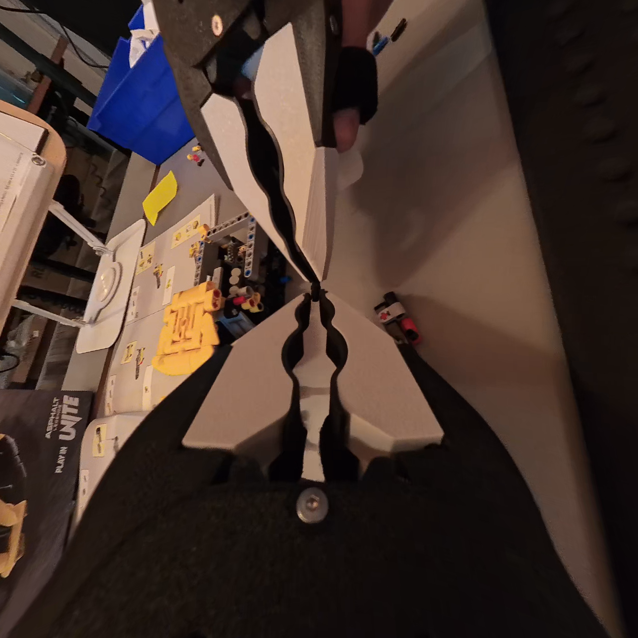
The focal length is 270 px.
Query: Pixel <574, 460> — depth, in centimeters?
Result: Roughly 11cm from the viewpoint.
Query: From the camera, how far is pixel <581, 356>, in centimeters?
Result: Approximately 11cm.
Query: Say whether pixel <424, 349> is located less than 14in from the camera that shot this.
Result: Yep.
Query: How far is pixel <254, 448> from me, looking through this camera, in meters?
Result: It's 0.06m away.
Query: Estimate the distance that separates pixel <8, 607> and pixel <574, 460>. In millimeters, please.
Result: Looks like 514mm.
